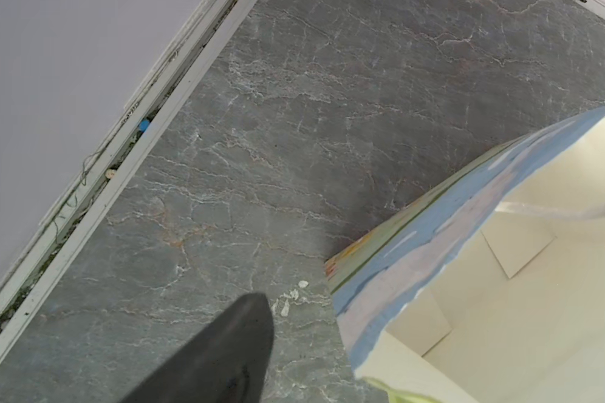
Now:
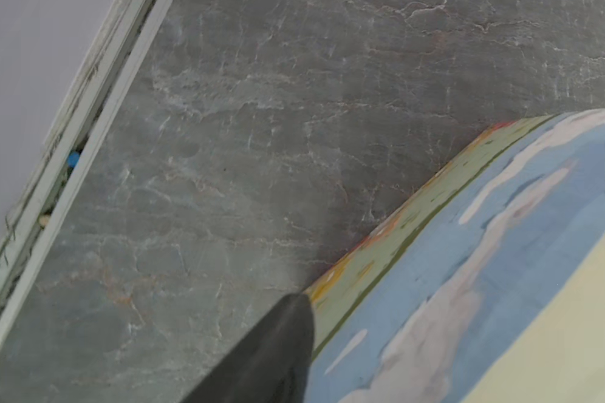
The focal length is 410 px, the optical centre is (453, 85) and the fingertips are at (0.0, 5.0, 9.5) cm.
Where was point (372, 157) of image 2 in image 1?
[398, 154]
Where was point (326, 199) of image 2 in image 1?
[356, 184]
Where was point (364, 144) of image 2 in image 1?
[393, 143]
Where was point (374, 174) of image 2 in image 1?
[399, 169]
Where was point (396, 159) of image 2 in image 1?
[419, 159]
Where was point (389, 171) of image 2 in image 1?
[411, 168]
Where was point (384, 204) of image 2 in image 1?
[404, 196]
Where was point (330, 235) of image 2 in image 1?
[356, 215]
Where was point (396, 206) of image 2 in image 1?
[414, 198]
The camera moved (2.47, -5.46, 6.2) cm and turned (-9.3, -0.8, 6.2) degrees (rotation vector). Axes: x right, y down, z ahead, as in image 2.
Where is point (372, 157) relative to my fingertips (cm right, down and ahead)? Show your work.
Match in image 1: (398, 154)
Lens distortion: small
Corrected for the turn = (398, 154) rotated by (9.3, 0.8, -6.2) degrees = (409, 92)
Shift in y = 92 - 157 = -65 px
Pixels from centre = 92 - 85 = 7 px
Depth = (focal length × move down - pixels from centre × move ahead) / shift = (410 × (-5.46) - 7 × 6.2) / (-65) = (-2238.6 - 43.4) / (-65) = -2282 / (-65) = 35.1 cm
Right of the camera ≈ -6.9 cm
Down from the camera ≈ 5.8 cm
Offset = (right, down, depth) - fingertips = (-6.9, 5.8, 35.1) - (0.0, 5.0, 9.5) = (-6.9, 0.8, 25.6) cm
Is that point where the fingertips would close? no
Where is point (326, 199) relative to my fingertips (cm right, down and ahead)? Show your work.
Match in image 1: (356, 184)
Lens distortion: small
Corrected for the turn = (356, 184) rotated by (9.3, 0.8, -6.2) degrees = (372, 125)
Shift in y = 125 - 199 = -74 px
Pixels from centre = 125 - 85 = 40 px
Depth = (focal length × move down - pixels from centre × move ahead) / shift = (410 × (-5.46) - 40 × 6.2) / (-74) = (-2238.6 - 248) / (-74) = -2486.6 / (-74) = 33.6 cm
Right of the camera ≈ -10.4 cm
Down from the camera ≈ 8.7 cm
Offset = (right, down, depth) - fingertips = (-10.4, 8.7, 33.6) - (0.0, 5.0, 9.5) = (-10.4, 3.7, 24.1) cm
Is that point where the fingertips would close? no
